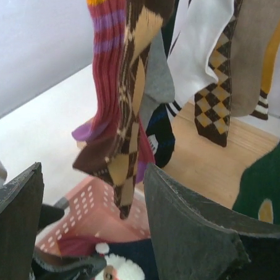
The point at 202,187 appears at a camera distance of 50.2 cm.
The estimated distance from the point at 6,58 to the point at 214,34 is 51.0 cm.
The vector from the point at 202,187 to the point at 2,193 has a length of 44.6 cm.
